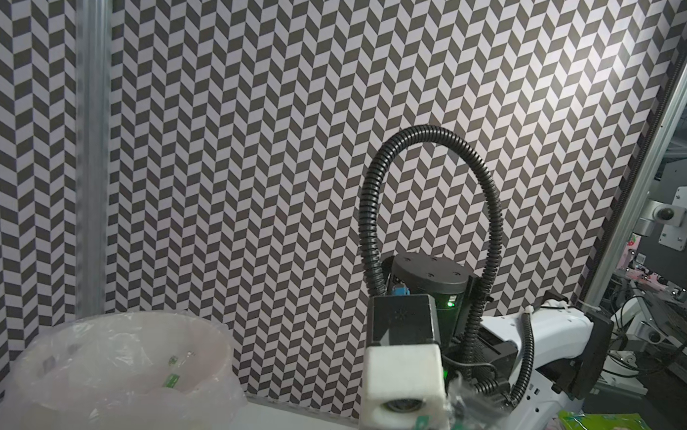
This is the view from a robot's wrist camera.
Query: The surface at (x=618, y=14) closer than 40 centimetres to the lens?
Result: No
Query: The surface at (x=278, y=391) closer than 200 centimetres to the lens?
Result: Yes
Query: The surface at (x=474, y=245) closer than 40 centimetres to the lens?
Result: No
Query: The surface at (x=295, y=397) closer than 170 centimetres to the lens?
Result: Yes
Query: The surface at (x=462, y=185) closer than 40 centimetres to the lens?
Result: No
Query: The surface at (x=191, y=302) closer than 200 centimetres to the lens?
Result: Yes
